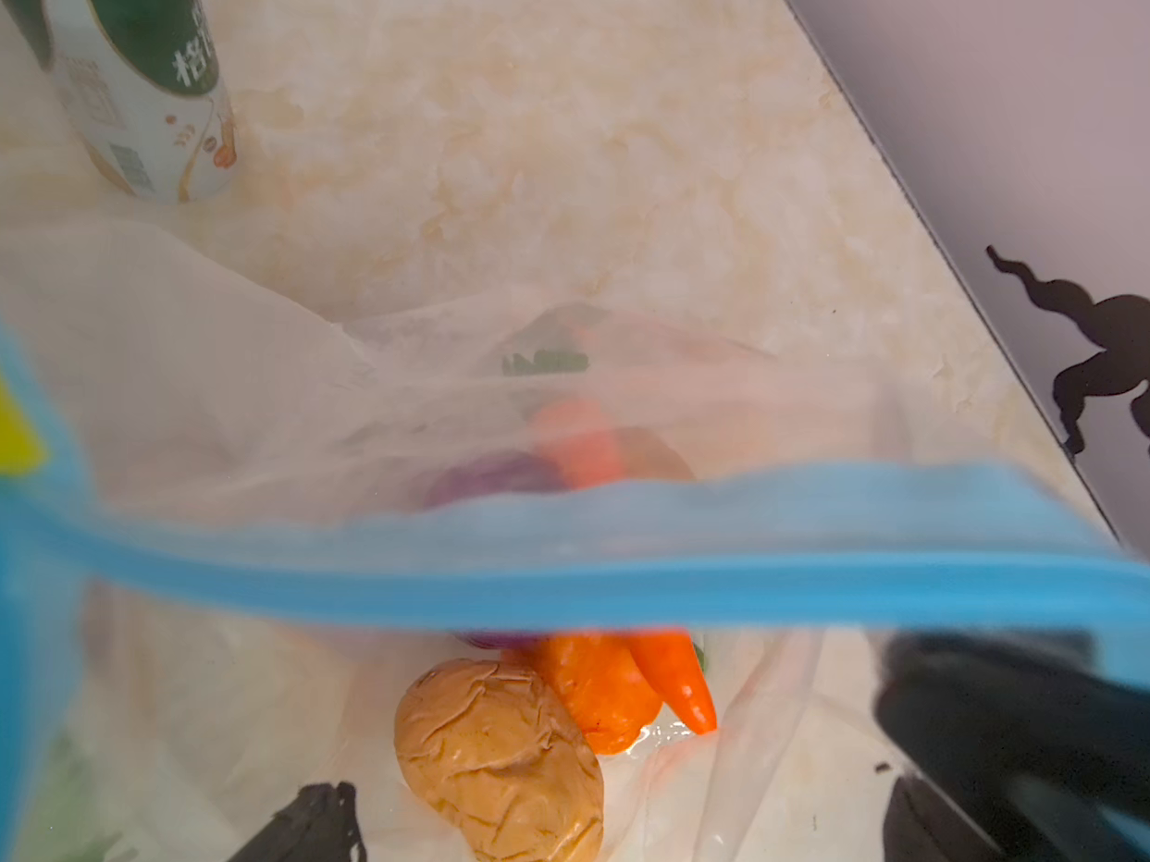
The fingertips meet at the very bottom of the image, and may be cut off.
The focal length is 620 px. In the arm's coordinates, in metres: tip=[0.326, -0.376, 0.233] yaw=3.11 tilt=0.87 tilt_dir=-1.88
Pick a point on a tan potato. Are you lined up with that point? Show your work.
Tan potato: at (499, 761)
Spot straight below the gripper: (488, 767)
Error right in the picture ≈ 0.004 m
Error up in the picture ≈ 0.001 m
Picture right, in the arm's axes = (cos(yaw), sin(yaw)) = (cos(3.11), sin(3.11)) = (-1.000, 0.032)
Picture up, in the arm's axes = (-sin(yaw), cos(yaw)) = (-0.032, -1.000)
Move = error right × picture right + error up × picture up = 0.004 × (-1.000, 0.032) + 0.001 × (-0.032, -1.000) = (-0.004, -0.001) m
Target = tip + move = (0.326, -0.376) + (-0.004, -0.001) = (0.322, -0.377) m
Distance to move = √((-0.004)² + (-0.001)²) = 0.004 m
Lined up (within 0.02 m)? 0.004 < 0.02, so yes
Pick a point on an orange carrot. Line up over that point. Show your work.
Orange carrot: at (689, 695)
Spot straight below the gripper: (488, 767)
Error right in the picture ≈ 0.085 m
Error up in the picture ≈ 0.022 m
Picture right, in the arm's axes = (cos(yaw), sin(yaw)) = (cos(3.11), sin(3.11)) = (-1.000, 0.032)
Picture up, in the arm's axes = (-sin(yaw), cos(yaw)) = (-0.032, -1.000)
Move = error right × picture right + error up × picture up = 0.085 × (-1.000, 0.032) + 0.022 × (-0.032, -1.000) = (-0.086, -0.019) m
Target = tip + move = (0.326, -0.376) + (-0.086, -0.019) = (0.240, -0.395) m
Distance to move = √((-0.086)² + (-0.019)²) = 0.088 m
Lined up already (within 0.02 m)? 0.088 ≥ 0.02, so no
